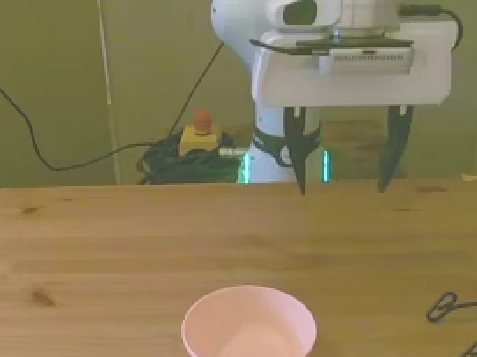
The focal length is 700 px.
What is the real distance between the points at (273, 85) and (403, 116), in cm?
13.9
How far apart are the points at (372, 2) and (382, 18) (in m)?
0.019
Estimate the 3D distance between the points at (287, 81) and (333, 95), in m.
0.048
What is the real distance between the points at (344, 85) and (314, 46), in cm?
5.0
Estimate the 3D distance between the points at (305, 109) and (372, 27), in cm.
10.4
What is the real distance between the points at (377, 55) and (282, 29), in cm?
10.1
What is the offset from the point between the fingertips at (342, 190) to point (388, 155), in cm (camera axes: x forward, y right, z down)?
-2.8, 4.1, -3.5
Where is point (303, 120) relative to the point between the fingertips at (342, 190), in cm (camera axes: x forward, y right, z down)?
-4.2, -4.9, -6.9
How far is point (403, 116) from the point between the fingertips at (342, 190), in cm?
10.0
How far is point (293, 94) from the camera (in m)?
0.694
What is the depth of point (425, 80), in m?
0.687
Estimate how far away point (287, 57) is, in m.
0.682
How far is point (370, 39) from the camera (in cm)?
66.4
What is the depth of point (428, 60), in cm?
68.2
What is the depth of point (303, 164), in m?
0.730
